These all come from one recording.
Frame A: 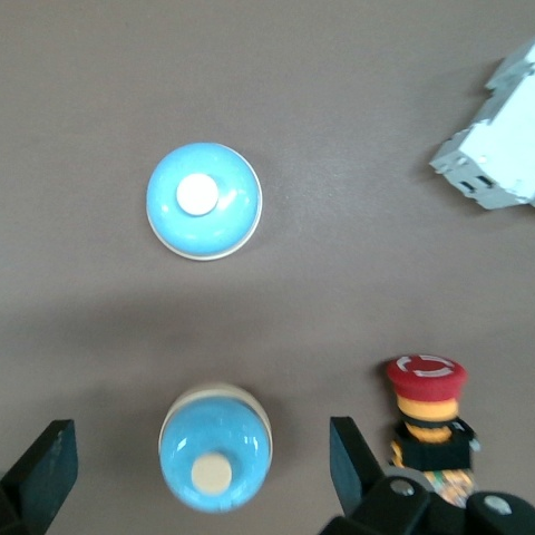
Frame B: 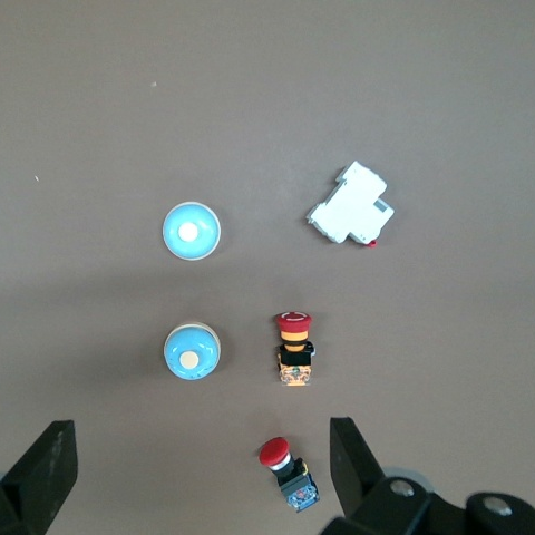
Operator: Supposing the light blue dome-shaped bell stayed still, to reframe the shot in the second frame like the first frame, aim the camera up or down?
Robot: down
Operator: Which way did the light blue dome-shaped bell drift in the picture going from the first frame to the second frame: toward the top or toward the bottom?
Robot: toward the bottom
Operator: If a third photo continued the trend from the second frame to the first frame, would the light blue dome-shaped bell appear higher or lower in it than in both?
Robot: higher
